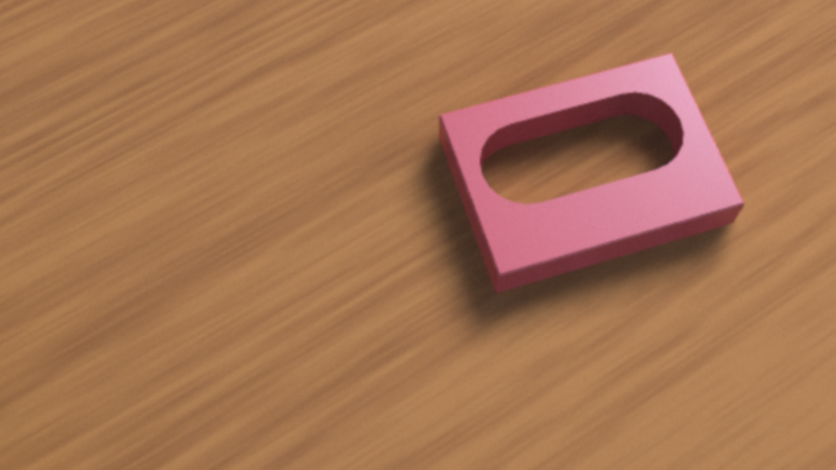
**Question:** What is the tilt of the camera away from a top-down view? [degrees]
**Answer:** 25

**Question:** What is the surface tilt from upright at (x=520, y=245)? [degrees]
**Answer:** 90

